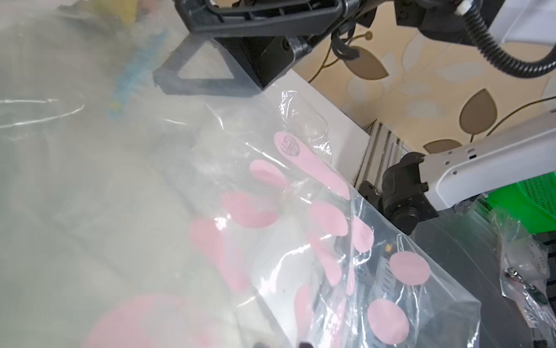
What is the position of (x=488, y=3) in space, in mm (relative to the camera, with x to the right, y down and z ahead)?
(156, -117, 218)

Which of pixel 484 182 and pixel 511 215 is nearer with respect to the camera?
pixel 484 182

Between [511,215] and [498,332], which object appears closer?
[498,332]

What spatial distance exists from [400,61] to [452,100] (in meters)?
0.141

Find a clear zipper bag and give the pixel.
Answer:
(384, 322)

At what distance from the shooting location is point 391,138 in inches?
28.12

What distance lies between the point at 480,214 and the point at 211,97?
0.800m

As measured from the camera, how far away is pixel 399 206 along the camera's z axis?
424mm

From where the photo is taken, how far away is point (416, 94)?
2.163 ft

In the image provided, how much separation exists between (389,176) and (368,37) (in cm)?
33.2

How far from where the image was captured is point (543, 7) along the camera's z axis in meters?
0.217

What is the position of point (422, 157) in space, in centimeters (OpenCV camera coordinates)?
(22.3, -2.2, 43.9)

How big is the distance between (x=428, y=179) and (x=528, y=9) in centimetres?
22.0

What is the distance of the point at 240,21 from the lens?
164 mm

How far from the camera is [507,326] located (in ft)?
1.854

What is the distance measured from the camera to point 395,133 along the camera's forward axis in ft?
2.409

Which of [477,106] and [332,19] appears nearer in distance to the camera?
[332,19]

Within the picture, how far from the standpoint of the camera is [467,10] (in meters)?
0.202
